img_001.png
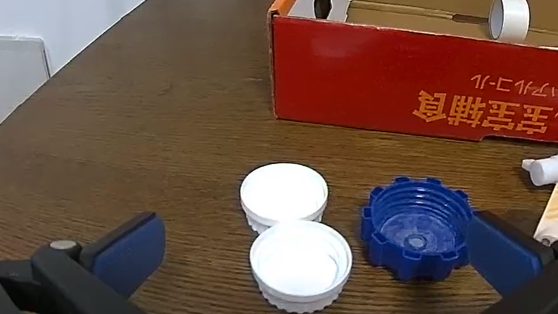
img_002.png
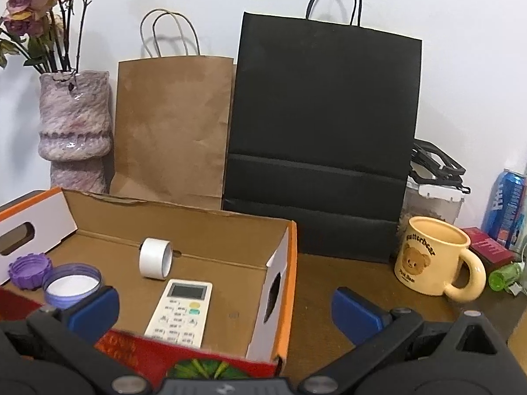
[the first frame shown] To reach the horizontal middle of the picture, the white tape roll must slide left.
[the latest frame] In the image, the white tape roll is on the left.
